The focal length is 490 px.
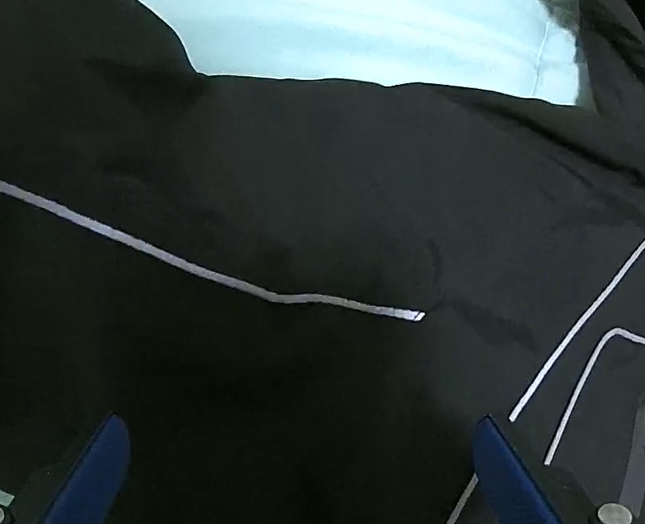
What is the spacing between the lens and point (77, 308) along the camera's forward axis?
144 mm

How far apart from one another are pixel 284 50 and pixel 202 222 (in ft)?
0.479

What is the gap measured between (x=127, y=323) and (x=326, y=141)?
120 mm

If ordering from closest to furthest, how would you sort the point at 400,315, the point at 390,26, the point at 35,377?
the point at 35,377, the point at 400,315, the point at 390,26

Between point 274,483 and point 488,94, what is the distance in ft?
0.723

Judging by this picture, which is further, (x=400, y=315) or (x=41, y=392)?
(x=400, y=315)

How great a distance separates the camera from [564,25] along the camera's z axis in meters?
0.309

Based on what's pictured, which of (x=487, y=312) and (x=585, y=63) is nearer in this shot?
(x=487, y=312)

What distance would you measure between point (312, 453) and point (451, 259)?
3.91 inches

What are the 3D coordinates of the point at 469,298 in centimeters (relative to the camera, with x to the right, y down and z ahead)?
(6.2, 1.5, 20.0)

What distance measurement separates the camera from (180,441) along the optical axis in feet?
0.502

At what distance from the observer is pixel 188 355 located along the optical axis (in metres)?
0.157

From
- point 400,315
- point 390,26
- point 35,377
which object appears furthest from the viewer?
point 390,26

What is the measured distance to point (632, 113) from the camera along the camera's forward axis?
0.248m

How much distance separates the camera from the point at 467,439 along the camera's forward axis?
172 mm

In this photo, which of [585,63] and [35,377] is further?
[585,63]

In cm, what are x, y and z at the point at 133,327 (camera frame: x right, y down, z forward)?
(-6.2, 2.1, 15.1)

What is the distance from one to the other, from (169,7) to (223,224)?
0.638 feet

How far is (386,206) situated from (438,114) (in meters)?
0.067

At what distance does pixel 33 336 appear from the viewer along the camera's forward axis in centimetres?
13.8

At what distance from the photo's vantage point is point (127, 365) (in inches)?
5.89

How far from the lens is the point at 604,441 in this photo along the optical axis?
185 millimetres

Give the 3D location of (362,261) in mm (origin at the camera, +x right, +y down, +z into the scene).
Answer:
(16, 0, 195)
